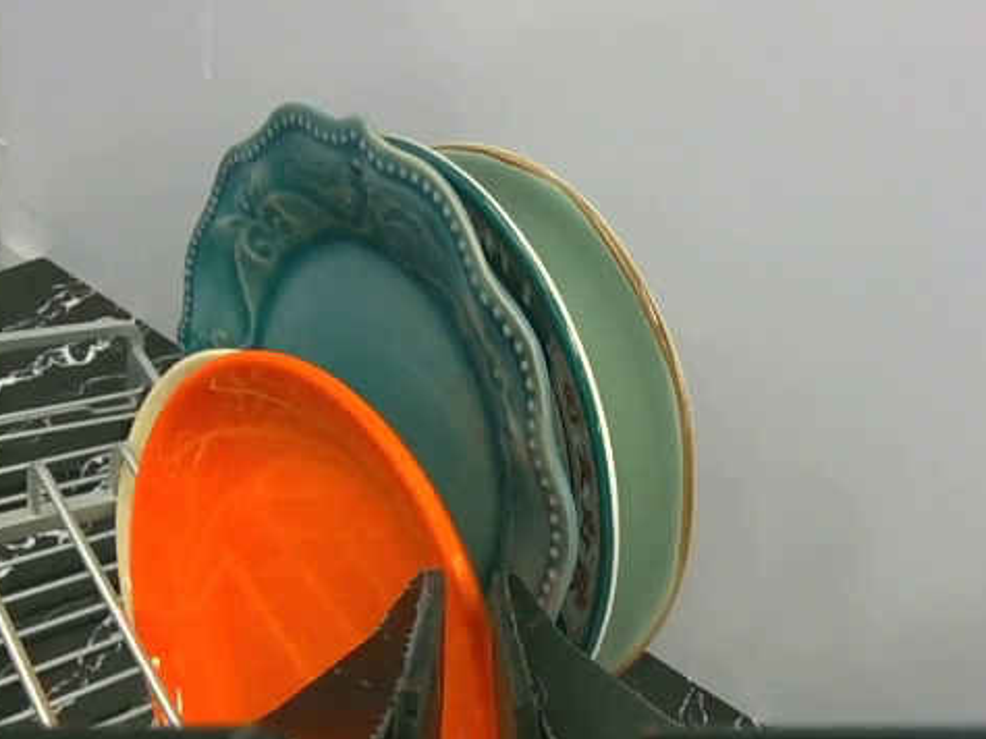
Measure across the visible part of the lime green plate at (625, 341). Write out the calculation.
Physical size ≈ 13.7 cm
Opposite edges: (531, 161), (668, 612)
Apparent size = √((668 - 531)² + (612 - 161)²) = 471 px
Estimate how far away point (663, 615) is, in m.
0.242
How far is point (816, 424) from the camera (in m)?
0.479
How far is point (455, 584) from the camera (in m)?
0.150
